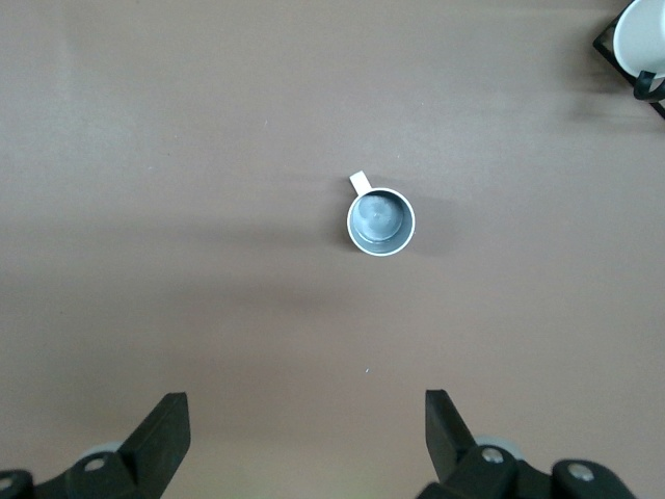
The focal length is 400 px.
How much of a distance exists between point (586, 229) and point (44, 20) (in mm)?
839

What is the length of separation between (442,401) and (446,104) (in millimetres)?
508

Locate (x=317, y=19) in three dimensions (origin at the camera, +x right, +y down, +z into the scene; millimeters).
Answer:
(-24, -320, 552)

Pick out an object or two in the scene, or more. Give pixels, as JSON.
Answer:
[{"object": "black wire rack", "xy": [606, 50]}]

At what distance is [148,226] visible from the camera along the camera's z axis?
62.0 centimetres

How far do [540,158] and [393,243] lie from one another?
0.784ft

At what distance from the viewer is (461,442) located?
0.374ft

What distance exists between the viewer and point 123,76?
58.4 centimetres

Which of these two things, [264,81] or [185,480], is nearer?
[264,81]

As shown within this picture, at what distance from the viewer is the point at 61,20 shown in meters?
0.577

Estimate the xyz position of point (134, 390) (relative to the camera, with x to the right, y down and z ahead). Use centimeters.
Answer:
(-33.7, 23.4, 67.0)

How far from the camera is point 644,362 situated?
0.599 metres

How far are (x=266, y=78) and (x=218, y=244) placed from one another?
254 millimetres

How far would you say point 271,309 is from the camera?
0.628 m

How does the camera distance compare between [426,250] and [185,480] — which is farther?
[185,480]

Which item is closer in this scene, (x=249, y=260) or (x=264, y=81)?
(x=264, y=81)

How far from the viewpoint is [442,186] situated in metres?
0.578

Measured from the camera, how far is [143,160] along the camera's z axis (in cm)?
60.3
